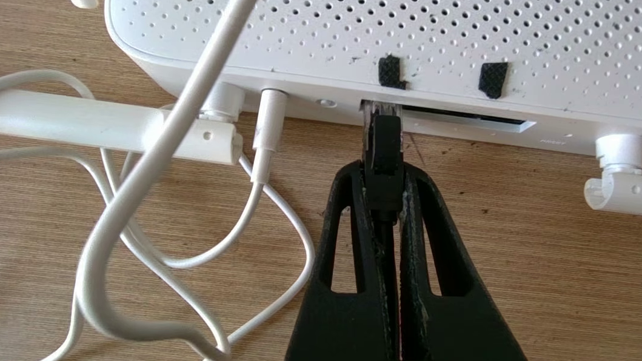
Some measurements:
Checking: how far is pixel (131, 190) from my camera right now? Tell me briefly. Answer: The distance from the camera to pixel (131, 190) is 2.5 inches.
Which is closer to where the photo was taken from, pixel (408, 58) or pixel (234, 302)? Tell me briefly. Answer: Measured from the camera, the closer of pixel (408, 58) and pixel (234, 302) is pixel (408, 58).
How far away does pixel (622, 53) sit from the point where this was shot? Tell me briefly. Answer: In camera coordinates, pixel (622, 53) has a depth of 5.0 inches.
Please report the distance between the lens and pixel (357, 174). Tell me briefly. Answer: The range from the camera to pixel (357, 174) is 4.6 inches.
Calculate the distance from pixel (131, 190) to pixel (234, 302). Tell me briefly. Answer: Pixel (131, 190) and pixel (234, 302) are 4.4 inches apart.
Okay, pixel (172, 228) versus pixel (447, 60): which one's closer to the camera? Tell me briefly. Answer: Of the two, pixel (172, 228) and pixel (447, 60), the one nearest the camera is pixel (447, 60).
